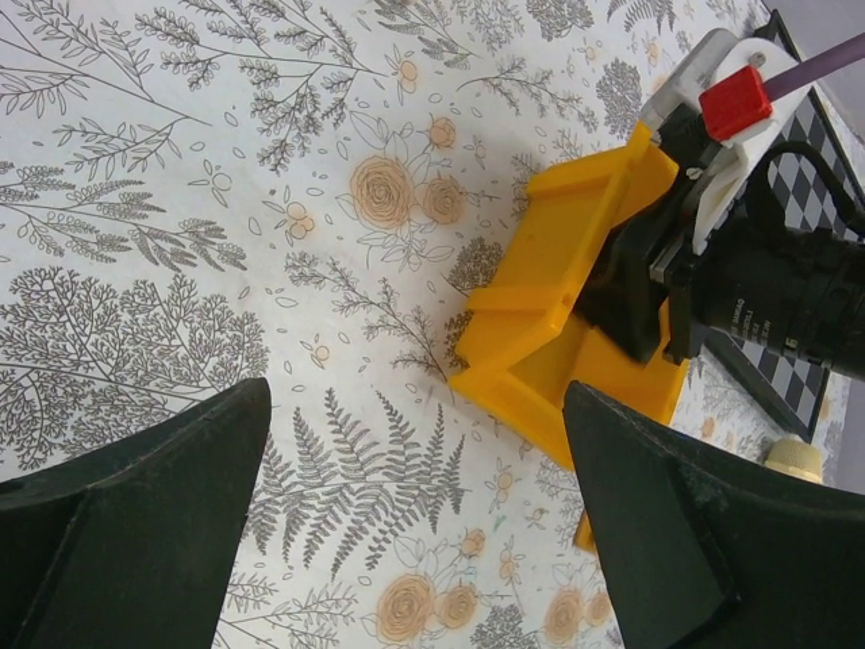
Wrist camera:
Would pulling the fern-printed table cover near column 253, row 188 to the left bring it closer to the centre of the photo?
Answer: no
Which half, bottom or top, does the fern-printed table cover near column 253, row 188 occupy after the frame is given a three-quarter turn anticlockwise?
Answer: top
